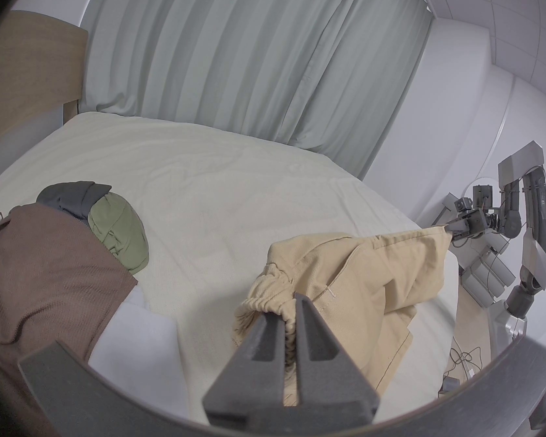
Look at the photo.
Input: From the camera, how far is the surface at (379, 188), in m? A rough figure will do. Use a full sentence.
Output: From the lens, the surface at (379, 188) is about 1.88 metres away.
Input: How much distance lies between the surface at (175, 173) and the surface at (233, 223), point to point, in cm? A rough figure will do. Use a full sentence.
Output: The direct distance between the surface at (175, 173) and the surface at (233, 223) works out to 23 centimetres.
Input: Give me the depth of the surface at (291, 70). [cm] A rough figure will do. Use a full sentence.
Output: From the viewpoint of this photo, the surface at (291, 70) is 95 centimetres away.
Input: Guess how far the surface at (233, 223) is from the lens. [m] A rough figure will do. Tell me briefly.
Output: The surface at (233, 223) is at a depth of 0.35 metres.
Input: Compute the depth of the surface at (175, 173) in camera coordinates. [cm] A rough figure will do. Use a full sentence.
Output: Measured from the camera, the surface at (175, 173) is 42 centimetres away.
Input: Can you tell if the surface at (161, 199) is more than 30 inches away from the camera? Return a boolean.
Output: false
